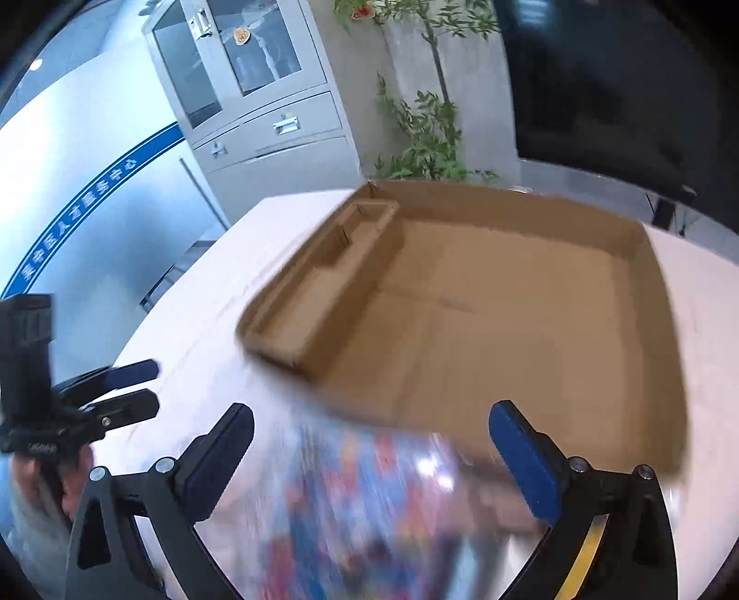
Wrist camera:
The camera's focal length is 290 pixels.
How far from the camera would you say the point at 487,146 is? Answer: About 31.7 inches.
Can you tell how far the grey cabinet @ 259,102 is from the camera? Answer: Looks like 25.3 inches.
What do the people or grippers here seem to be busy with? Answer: They seem to be getting ready to pack the colourful items on the table into a container.
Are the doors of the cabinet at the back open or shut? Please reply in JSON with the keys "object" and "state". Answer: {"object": "cabinet doors", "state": "shut"}
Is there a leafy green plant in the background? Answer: Yes, there is a leafy green plant near the wall in the background.
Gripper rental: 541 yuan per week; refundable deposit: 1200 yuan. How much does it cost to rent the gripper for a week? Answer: 541 yuan
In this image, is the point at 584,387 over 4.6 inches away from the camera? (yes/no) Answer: yes
